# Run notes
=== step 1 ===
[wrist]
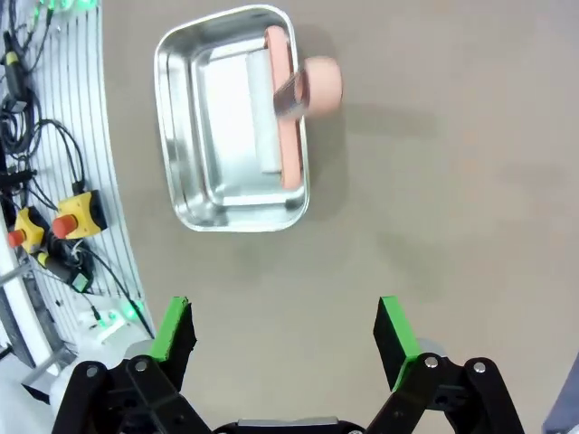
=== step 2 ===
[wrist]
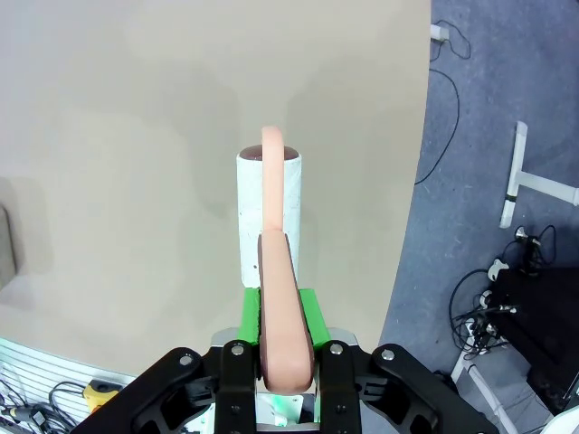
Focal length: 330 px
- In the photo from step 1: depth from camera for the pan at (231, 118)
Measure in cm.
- 31.2 centimeters
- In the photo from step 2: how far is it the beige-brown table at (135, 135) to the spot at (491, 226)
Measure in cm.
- 147.7 centimeters
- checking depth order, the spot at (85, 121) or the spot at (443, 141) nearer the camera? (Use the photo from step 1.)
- The spot at (443, 141)
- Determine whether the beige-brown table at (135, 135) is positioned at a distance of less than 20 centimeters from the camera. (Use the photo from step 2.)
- No
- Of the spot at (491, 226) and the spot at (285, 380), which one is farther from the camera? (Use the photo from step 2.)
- The spot at (491, 226)
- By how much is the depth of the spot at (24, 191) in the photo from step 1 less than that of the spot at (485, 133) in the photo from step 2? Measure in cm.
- 59.1 centimeters
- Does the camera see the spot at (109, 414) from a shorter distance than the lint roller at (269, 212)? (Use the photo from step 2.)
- Yes
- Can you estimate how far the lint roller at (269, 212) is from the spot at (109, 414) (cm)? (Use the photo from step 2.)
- 13.6 centimeters
